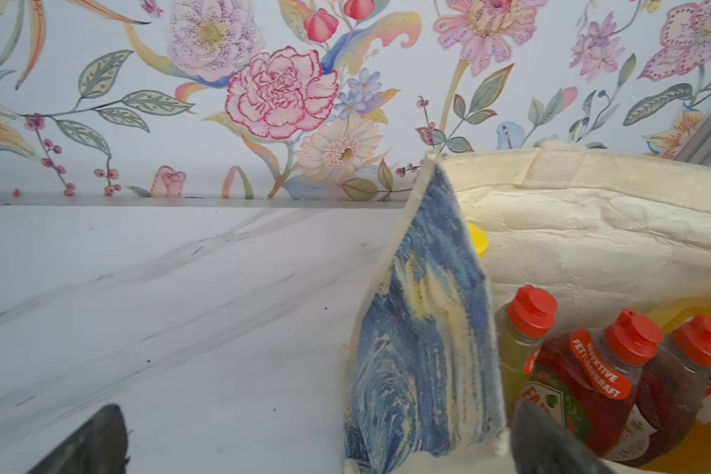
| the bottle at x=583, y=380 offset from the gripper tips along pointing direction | 15 cm |
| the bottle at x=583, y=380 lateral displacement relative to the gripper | right: 20 cm |
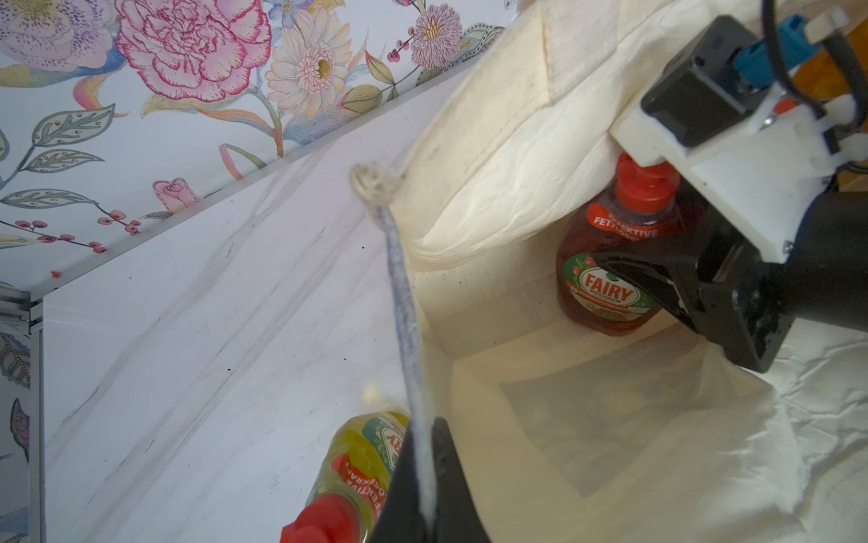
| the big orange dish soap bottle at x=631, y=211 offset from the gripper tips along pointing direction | 11 cm |
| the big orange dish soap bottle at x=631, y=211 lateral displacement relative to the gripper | right: 12 cm |
